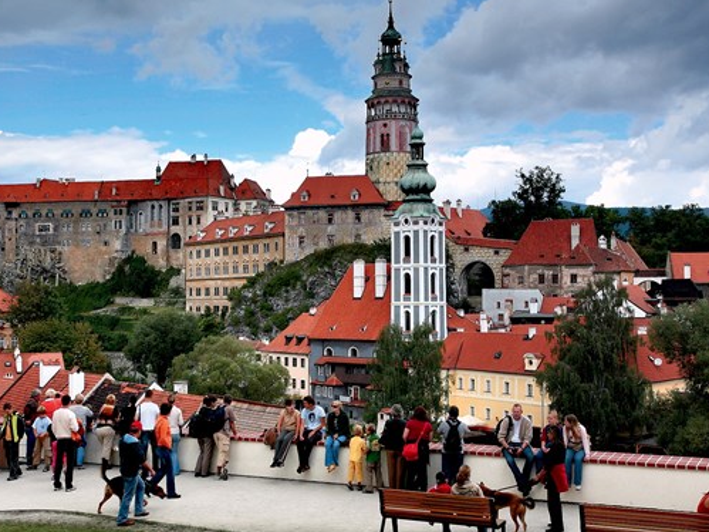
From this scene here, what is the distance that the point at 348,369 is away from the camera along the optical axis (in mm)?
68565

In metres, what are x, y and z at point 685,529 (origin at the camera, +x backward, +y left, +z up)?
(-9.06, -2.86, -2.28)

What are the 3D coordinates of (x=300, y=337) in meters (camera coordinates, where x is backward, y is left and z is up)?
(-73.73, 3.90, -5.18)

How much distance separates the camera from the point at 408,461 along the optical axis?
1202 cm

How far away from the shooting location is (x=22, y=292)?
74.1 metres

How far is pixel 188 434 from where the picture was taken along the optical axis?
14367 mm

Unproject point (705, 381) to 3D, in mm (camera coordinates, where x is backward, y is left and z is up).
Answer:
(-38890, -12967, -4297)

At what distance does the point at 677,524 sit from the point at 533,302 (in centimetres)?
6690

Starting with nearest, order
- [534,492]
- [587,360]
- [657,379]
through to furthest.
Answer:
[534,492] → [587,360] → [657,379]

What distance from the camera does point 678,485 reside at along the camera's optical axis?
11364 mm

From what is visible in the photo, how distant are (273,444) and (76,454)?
302cm

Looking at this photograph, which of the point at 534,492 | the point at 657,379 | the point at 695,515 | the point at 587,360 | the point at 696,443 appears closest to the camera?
the point at 695,515

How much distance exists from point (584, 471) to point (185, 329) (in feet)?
216

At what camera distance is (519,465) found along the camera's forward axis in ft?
40.1

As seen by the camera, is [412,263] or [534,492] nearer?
[534,492]

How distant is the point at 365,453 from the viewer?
42.5 ft

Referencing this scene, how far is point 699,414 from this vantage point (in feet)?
123

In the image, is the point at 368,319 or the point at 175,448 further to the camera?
the point at 368,319

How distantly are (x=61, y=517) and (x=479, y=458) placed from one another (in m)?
5.00

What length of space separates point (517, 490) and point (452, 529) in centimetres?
144

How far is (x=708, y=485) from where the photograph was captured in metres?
11.2

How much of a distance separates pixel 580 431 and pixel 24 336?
57.6 metres

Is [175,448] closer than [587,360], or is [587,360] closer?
[175,448]
